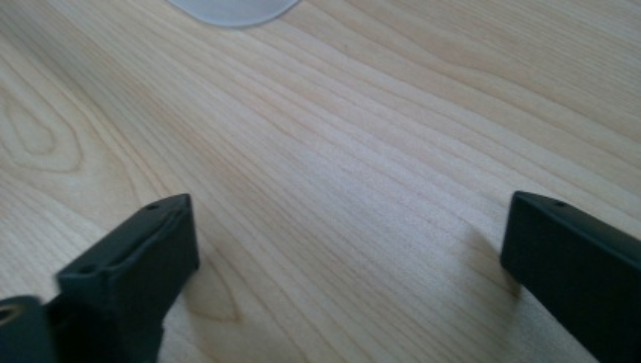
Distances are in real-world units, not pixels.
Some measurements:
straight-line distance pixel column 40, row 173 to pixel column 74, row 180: 13 mm.
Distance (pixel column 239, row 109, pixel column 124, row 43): 63 mm.
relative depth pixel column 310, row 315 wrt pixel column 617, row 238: 29 mm.
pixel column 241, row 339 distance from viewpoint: 88 mm.
